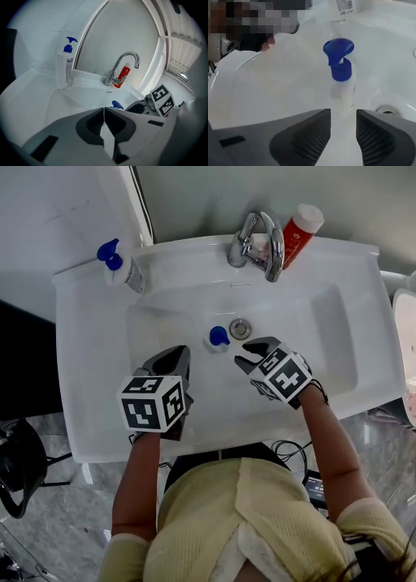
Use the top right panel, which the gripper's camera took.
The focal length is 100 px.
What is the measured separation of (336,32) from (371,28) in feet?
0.448

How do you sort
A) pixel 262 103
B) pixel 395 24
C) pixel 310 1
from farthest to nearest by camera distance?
pixel 310 1, pixel 262 103, pixel 395 24

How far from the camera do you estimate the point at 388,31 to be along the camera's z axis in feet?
0.504

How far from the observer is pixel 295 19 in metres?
0.123

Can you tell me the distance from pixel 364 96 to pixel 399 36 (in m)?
0.178

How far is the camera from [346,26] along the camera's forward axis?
25.9 centimetres

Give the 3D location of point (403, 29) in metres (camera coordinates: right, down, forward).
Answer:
(0.184, -0.104, 0.129)

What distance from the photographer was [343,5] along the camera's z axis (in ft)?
0.749

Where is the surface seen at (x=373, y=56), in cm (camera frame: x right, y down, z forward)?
(16.0, -6.7, 22.8)

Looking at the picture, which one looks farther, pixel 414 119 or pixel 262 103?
pixel 262 103

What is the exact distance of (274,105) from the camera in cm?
32.5

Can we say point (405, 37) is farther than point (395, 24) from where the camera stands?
No

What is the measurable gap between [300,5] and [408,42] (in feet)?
2.456

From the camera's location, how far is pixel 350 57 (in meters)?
0.304

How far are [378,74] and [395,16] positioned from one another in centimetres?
16.8

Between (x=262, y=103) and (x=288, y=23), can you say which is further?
(x=262, y=103)

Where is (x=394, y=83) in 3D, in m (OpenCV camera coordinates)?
(0.205, 0.013, 0.203)

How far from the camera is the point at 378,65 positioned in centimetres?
22.4

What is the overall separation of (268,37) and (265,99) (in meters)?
0.242

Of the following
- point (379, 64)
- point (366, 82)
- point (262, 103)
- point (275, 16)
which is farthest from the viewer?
point (262, 103)

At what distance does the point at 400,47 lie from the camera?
0.479ft

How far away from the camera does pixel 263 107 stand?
0.336 meters

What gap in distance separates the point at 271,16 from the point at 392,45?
0.760 ft
